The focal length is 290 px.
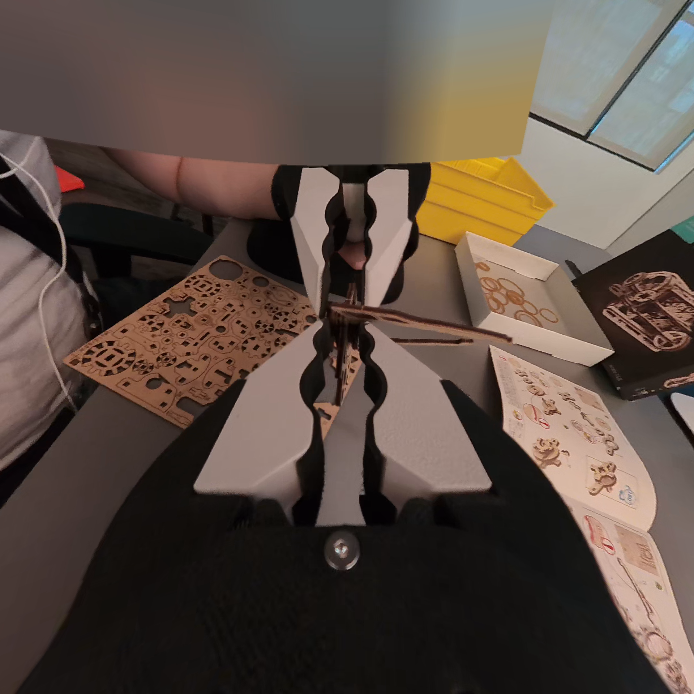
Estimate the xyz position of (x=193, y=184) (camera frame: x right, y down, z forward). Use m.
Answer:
(-0.180, -0.191, 0.342)

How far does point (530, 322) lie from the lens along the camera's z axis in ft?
1.300

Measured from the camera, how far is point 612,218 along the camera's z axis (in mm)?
2711

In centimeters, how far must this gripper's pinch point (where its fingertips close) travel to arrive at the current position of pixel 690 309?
41.0

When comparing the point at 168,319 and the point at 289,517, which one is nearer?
the point at 289,517

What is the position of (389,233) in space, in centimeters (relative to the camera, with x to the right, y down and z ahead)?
(2.3, -6.3, 16.1)

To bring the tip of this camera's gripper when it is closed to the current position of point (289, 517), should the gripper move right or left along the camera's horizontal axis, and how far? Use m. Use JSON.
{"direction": "left", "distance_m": 0.033}

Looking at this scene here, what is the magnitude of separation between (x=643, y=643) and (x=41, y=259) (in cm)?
52.5

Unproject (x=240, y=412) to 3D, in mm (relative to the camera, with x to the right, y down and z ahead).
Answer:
(-30, 19, 83)

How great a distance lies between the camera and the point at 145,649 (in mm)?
40

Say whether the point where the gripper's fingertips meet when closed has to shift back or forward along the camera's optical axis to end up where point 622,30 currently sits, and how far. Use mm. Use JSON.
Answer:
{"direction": "forward", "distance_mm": 1786}

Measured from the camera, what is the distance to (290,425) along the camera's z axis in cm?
7.9

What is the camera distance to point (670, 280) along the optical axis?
34.4 cm

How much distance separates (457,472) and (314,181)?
7.04 inches

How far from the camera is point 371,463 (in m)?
0.076

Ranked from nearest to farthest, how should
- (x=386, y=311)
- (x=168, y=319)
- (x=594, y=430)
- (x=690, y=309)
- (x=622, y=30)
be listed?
(x=386, y=311)
(x=168, y=319)
(x=594, y=430)
(x=690, y=309)
(x=622, y=30)

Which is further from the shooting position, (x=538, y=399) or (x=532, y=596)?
(x=538, y=399)

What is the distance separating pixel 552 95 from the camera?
7.207ft

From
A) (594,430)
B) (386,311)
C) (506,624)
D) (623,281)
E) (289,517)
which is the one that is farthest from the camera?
(623,281)

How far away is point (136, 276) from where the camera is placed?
121.2cm

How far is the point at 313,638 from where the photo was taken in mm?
41

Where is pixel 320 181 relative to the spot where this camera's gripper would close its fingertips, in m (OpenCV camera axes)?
(-0.015, -0.089, 0.026)

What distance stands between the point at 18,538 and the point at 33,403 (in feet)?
0.500

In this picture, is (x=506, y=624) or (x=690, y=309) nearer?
(x=506, y=624)

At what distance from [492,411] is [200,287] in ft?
0.983

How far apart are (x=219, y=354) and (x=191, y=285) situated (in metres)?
0.083

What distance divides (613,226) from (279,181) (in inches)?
145.46
